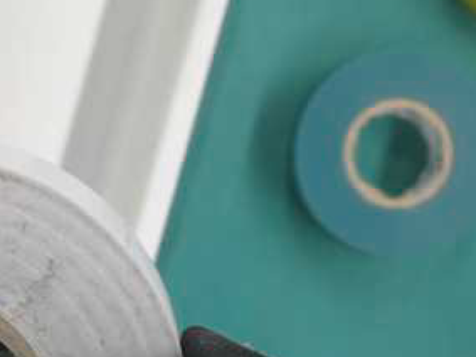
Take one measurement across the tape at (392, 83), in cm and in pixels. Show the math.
True size ~ 7.0 cm
Edges: (394, 53), (394, 253)
Apparent size = 253 - 53 = 200 px
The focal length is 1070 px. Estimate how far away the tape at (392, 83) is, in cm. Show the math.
Distance from the camera = focal length * true size / apparent size = 1070 * 7.0 / 200 = 37.5 cm
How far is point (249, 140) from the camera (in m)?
0.392
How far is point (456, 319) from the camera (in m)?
0.398
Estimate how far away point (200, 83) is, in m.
0.363
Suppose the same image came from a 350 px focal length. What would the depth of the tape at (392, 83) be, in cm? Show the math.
Distance from the camera = focal length * true size / apparent size = 350 * 7.0 / 200 = 12.2 cm
